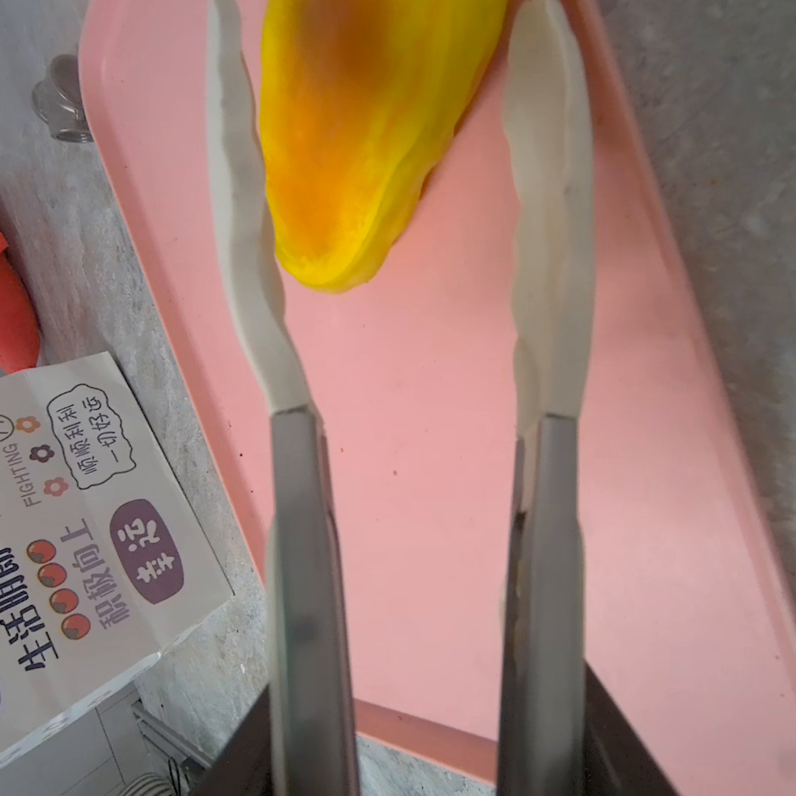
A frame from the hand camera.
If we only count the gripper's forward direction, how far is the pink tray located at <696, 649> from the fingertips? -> ~34 mm
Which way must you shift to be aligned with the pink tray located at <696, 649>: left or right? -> right
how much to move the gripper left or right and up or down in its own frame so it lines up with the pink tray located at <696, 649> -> right by 78 mm, then down by 39 mm
